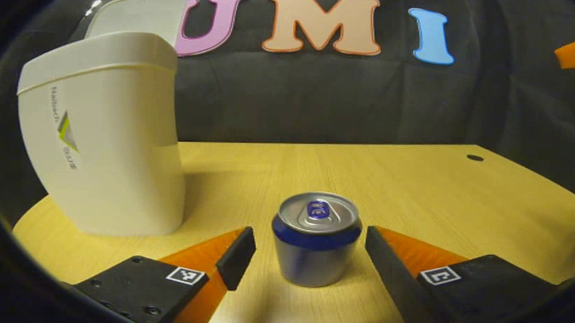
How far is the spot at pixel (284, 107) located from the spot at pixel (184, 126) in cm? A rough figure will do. 36 centimeters.
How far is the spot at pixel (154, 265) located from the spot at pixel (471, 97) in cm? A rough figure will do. 90 centimeters.
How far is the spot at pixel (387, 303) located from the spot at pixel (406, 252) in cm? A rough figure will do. 10 centimeters.
